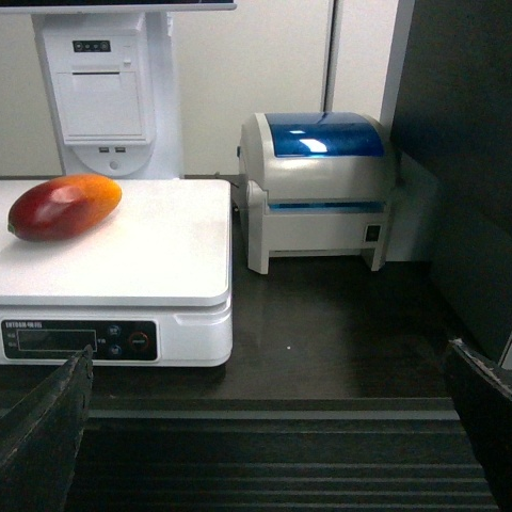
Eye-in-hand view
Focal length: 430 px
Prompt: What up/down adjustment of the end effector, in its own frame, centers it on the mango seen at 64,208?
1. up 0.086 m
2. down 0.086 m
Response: 2

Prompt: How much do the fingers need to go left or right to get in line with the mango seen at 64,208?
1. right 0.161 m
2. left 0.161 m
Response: 2

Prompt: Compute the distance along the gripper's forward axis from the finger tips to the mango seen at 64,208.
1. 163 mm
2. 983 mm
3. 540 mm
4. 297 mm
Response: 4

